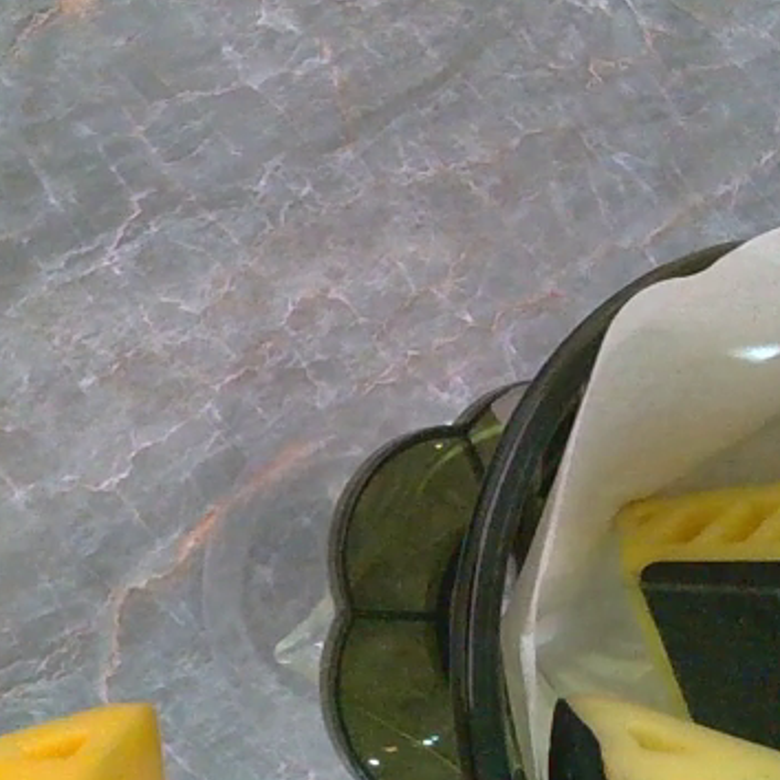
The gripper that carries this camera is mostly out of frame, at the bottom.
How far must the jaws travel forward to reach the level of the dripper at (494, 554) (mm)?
7 mm
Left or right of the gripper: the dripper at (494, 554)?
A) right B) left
A)
